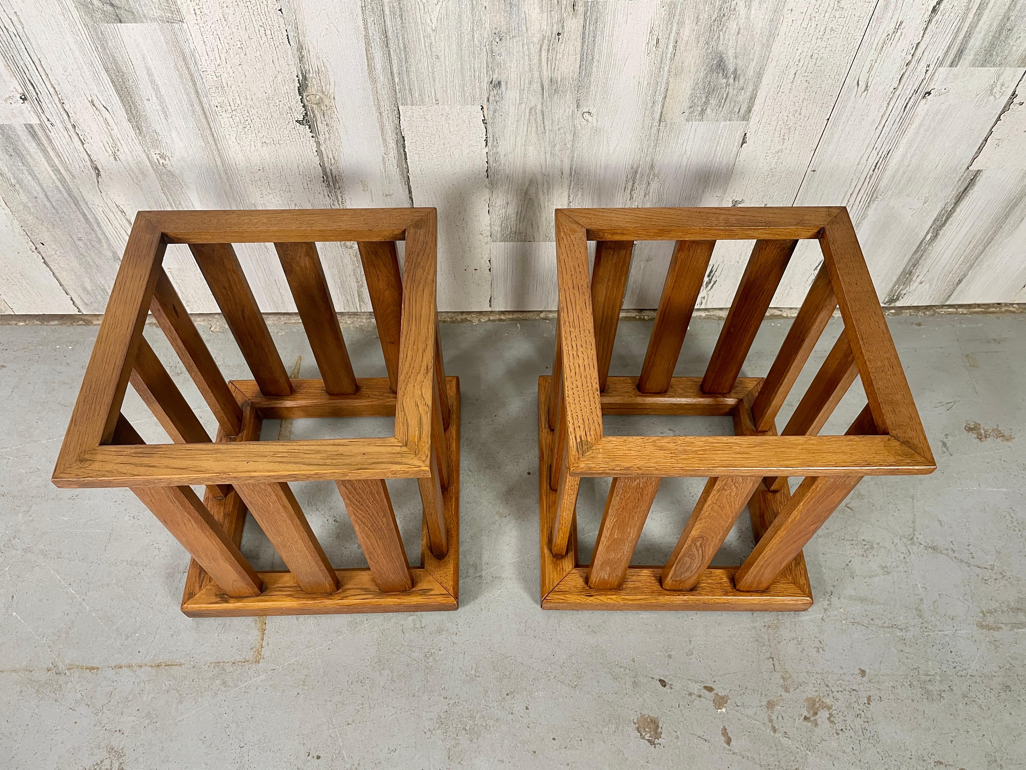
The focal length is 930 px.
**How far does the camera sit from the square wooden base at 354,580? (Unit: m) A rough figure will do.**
1.3

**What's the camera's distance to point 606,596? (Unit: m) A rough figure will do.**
1.3

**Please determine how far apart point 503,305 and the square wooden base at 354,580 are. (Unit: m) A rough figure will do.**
0.6

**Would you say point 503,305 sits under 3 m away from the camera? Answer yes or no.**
Yes.

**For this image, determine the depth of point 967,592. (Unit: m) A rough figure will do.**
1.4

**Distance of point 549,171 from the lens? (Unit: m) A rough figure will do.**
1.4

